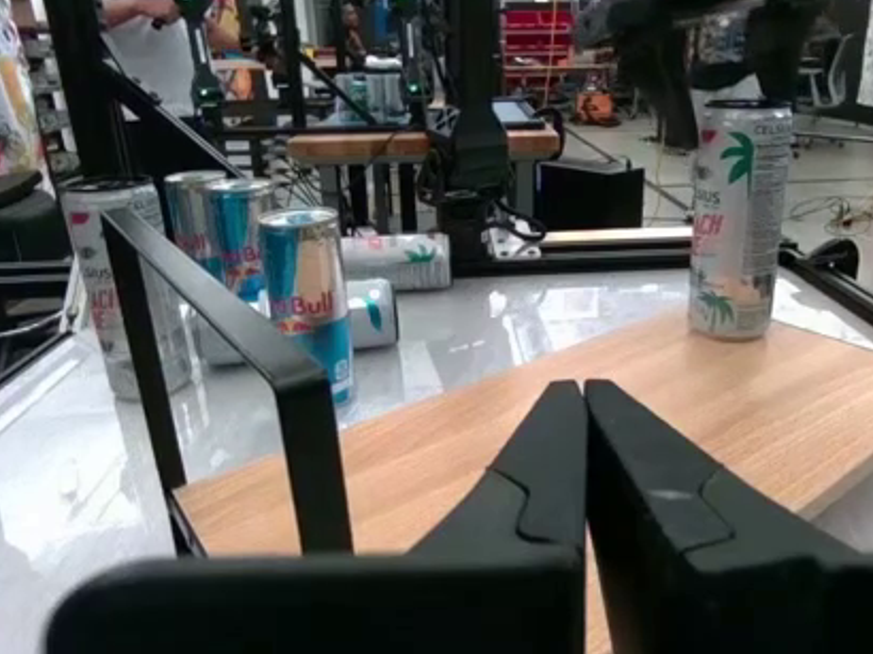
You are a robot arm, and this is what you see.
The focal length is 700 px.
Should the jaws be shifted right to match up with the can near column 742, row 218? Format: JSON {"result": true}
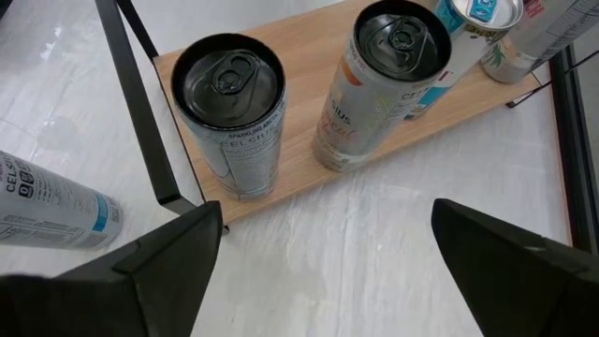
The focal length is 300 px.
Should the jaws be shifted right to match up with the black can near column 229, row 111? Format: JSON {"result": false}
